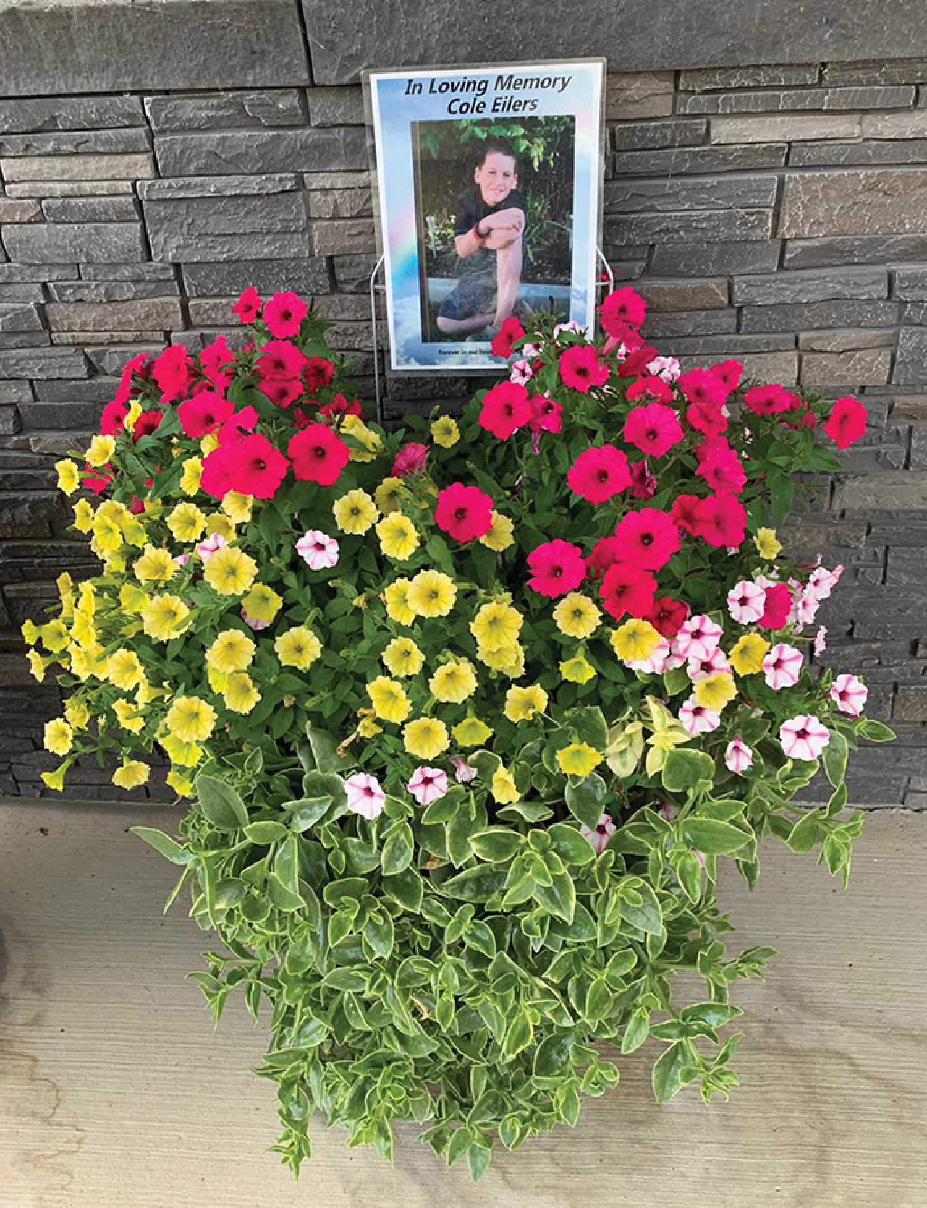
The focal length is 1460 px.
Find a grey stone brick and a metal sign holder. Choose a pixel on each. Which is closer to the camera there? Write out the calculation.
Grey stone brick: pixel (797, 99), depth ≈ 142.3 cm
Metal sign holder: pixel (377, 337), depth ≈ 157.0 cm
Depths: 142.3 < 157.0
Closer to the camera: grey stone brick
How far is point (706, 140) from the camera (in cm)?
144.9
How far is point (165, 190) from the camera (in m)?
1.497
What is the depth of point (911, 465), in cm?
161.0
